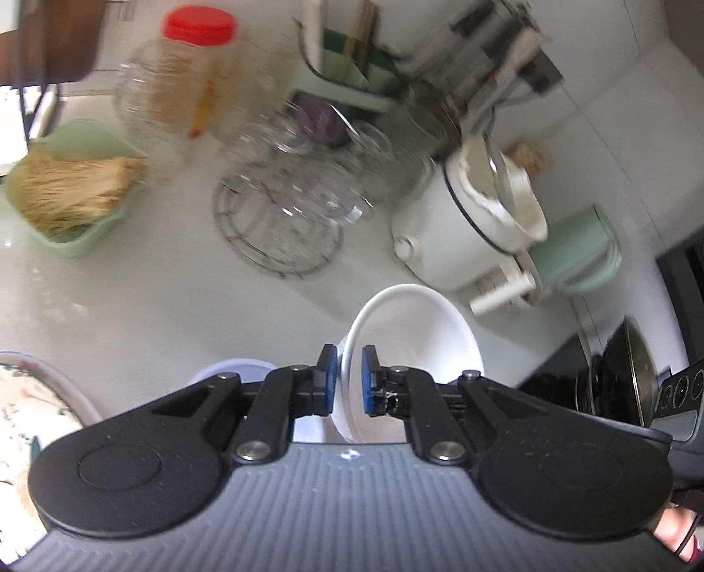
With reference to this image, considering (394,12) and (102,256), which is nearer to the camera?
(102,256)

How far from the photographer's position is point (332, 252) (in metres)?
0.419

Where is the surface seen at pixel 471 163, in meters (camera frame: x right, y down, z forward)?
(0.148, -0.141, 0.377)

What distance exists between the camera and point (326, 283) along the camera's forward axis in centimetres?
39.6

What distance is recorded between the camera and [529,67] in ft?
1.742

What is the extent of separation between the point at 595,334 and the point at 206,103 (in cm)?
106.8

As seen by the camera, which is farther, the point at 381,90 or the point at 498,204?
the point at 381,90

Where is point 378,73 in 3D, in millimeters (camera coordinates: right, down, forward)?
(39, -304, 427)

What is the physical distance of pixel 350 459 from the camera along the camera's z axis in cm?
5.8

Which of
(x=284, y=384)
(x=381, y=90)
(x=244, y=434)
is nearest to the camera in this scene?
(x=244, y=434)

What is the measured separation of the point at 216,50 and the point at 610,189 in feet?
3.230

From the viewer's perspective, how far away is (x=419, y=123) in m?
0.401

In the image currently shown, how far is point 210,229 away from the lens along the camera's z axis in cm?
34.3

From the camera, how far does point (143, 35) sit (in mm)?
257

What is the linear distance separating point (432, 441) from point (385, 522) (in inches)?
0.98

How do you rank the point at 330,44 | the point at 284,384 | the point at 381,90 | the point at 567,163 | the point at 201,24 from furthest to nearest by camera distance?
the point at 567,163
the point at 381,90
the point at 330,44
the point at 201,24
the point at 284,384

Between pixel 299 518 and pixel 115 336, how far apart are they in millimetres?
286

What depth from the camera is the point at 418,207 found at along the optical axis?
44.3 centimetres

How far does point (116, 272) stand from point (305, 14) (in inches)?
13.54

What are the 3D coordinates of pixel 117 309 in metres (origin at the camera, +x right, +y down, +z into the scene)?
(-0.220, 0.031, 0.251)

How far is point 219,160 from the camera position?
392 millimetres

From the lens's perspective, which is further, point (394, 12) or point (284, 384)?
point (394, 12)

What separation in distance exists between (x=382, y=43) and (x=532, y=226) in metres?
0.367
